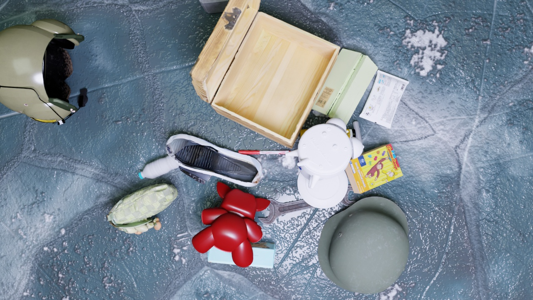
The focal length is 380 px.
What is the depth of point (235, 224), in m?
0.90
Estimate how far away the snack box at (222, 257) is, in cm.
101.0
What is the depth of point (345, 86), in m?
0.98
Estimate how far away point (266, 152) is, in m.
1.04
